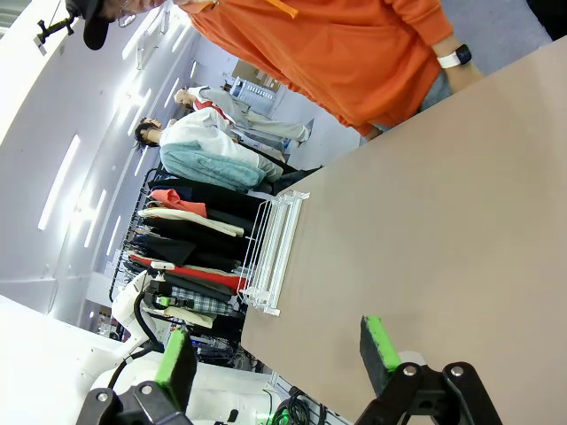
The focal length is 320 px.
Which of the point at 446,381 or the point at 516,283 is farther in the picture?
the point at 516,283

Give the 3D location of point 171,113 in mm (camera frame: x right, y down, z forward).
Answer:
(-2010, -1875, 5281)

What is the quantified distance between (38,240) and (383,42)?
11.535ft

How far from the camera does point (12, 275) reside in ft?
7.51

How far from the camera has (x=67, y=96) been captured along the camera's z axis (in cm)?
246.0

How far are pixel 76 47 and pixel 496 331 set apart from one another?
3.44 m

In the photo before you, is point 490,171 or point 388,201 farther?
point 388,201

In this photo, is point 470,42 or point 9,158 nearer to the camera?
point 470,42

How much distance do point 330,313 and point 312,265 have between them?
0.19 metres

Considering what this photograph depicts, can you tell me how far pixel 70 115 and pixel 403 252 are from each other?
11.030 ft

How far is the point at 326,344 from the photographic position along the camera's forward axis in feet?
2.20

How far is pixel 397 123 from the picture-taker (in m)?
0.68

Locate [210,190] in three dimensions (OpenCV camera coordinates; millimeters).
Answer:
(-396, -151, 1691)

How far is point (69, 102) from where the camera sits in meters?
2.53

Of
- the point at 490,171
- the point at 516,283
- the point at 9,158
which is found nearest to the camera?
the point at 516,283

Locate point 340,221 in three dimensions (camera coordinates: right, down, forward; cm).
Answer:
(14.1, 0.7, 79.2)

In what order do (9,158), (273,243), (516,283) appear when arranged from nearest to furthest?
(516,283) → (273,243) → (9,158)

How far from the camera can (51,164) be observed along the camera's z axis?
8.471 feet

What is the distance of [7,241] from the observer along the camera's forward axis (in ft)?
7.03

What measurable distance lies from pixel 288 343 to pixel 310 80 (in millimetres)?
667

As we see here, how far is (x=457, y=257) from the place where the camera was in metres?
0.42

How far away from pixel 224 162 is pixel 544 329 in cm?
160.6

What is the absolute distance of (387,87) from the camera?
58.6 cm
